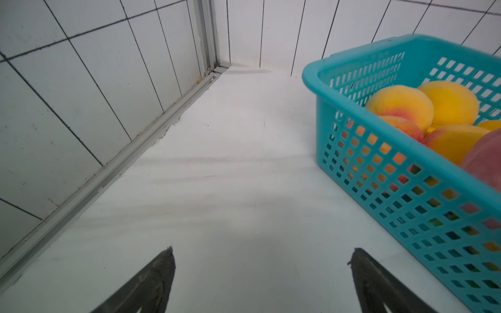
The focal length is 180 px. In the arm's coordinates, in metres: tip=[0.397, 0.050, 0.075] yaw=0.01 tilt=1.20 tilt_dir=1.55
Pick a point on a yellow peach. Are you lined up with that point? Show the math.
Yellow peach: at (454, 101)
Going straight down, the gripper lands at: (252, 280)
Offset right in the picture ~ 0.225 m
Offset up in the picture ~ 0.155 m
Picture right, in the arm's axes = (cos(yaw), sin(yaw)) = (cos(0.01), sin(0.01)) = (1.000, 0.010)
Picture up, in the arm's axes = (-sin(yaw), cos(yaw)) = (-0.010, 1.000)
Move = offset right * picture right + offset up * picture up = 0.225 * (1.000, 0.010) + 0.155 * (-0.010, 1.000) = (0.223, 0.157) m
Target = tip + move = (0.397, 0.050) + (0.223, 0.157) = (0.620, 0.207) m
Distance to move = sqrt(0.223**2 + 0.157**2) = 0.273 m
Lined up (within 0.02 m)? 0.273 >= 0.02, so no
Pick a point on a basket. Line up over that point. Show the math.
Basket: at (437, 209)
Going straight down, the gripper lands at: (252, 280)
Offset right in the picture ~ 0.120 m
Offset up in the picture ~ 0.029 m
Picture right, in the arm's axes = (cos(yaw), sin(yaw)) = (cos(0.01), sin(0.01)) = (1.000, 0.010)
Picture up, in the arm's axes = (-sin(yaw), cos(yaw)) = (-0.010, 1.000)
Move = offset right * picture right + offset up * picture up = 0.120 * (1.000, 0.010) + 0.029 * (-0.010, 1.000) = (0.120, 0.030) m
Target = tip + move = (0.397, 0.050) + (0.120, 0.030) = (0.517, 0.080) m
Distance to move = sqrt(0.120**2 + 0.030**2) = 0.124 m
Lined up already (within 0.02 m)? 0.124 >= 0.02, so no
